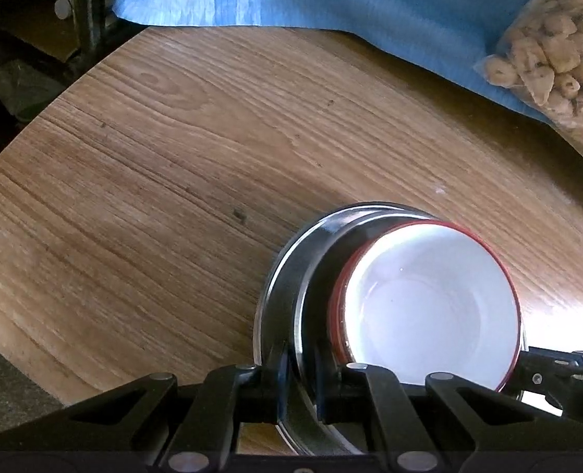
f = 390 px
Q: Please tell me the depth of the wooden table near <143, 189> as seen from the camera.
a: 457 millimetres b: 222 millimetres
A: b: 222 millimetres
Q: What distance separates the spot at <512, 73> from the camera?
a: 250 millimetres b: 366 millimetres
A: a: 250 millimetres
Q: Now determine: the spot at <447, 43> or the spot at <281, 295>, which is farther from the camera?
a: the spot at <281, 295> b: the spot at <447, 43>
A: b: the spot at <447, 43>
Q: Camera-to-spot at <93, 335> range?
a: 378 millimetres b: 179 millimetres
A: b: 179 millimetres
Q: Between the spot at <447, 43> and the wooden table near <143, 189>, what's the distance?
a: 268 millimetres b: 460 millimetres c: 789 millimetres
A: a: 268 millimetres
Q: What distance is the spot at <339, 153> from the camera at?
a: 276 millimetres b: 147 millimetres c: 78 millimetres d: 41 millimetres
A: a: 276 millimetres
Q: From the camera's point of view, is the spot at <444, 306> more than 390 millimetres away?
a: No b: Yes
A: a: No
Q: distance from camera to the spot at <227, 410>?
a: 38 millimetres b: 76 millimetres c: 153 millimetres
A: b: 76 millimetres
